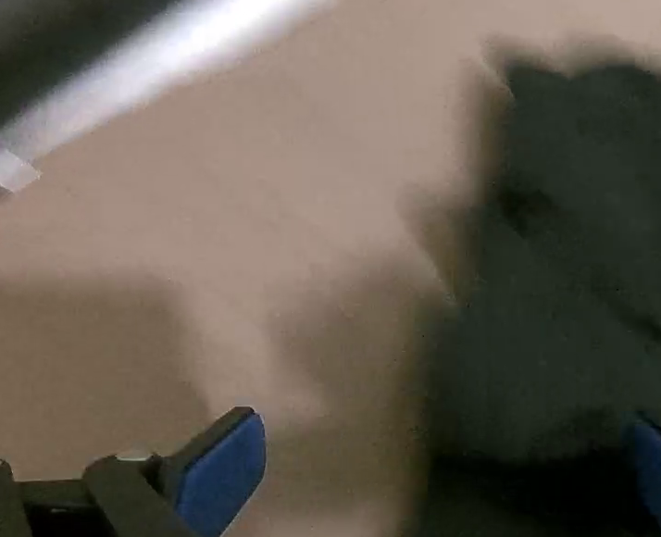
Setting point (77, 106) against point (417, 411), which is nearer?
point (417, 411)

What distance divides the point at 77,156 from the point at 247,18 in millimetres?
143

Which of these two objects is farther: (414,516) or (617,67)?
(617,67)

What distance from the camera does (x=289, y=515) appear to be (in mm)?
217

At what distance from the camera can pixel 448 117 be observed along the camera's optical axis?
1.133 feet

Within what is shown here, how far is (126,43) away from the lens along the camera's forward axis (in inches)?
14.72

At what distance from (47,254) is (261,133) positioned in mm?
121

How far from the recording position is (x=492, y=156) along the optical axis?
32.3cm

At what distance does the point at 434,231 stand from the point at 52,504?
0.737 ft

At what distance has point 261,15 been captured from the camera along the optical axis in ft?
1.375

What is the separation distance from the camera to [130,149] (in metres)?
0.344

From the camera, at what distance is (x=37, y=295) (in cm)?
28.5

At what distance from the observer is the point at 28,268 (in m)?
0.296

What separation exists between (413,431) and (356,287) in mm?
68

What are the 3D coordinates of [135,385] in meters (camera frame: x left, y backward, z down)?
(0.075, -0.254, 0.043)

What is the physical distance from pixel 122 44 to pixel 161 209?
124 mm

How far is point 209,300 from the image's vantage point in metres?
0.278

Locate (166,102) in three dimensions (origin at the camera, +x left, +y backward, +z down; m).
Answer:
(0.092, -0.368, -0.091)

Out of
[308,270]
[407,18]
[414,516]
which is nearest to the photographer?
[414,516]

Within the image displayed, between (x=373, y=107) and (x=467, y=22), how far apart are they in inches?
4.16

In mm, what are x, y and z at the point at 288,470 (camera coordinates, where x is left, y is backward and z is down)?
(15, -228, 68)

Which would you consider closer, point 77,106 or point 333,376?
point 333,376

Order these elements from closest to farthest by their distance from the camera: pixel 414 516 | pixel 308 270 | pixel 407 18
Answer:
1. pixel 414 516
2. pixel 308 270
3. pixel 407 18
